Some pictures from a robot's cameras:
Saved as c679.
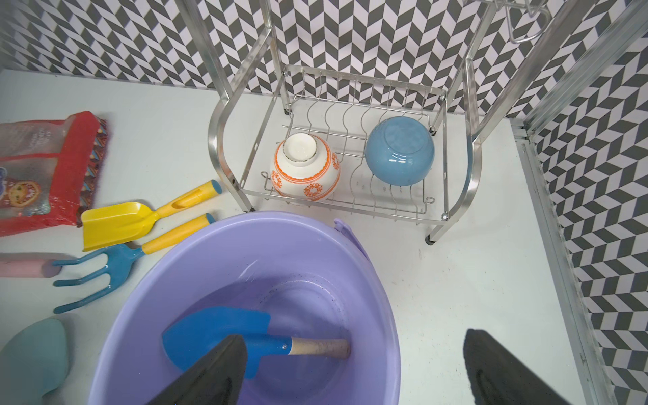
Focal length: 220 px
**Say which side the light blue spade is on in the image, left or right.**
left

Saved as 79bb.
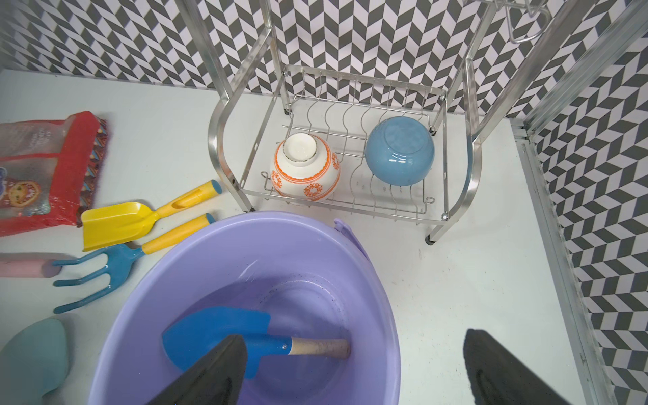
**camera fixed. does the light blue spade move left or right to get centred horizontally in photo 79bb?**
right

